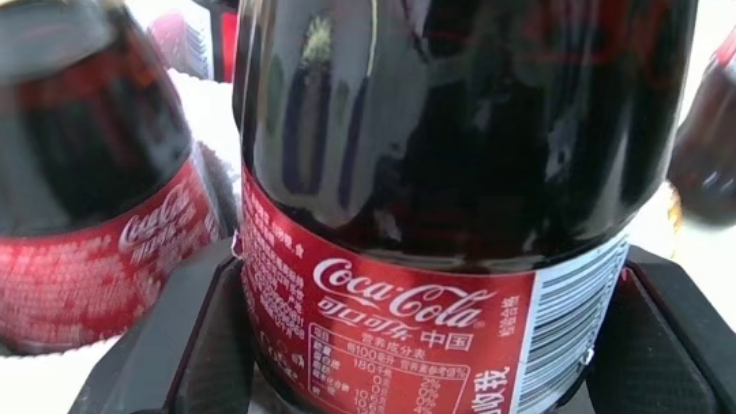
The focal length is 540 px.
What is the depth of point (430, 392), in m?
0.07
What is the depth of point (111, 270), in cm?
9.6
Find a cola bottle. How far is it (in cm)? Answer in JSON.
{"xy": [424, 251], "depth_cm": 5.6}
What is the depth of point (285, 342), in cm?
7.1
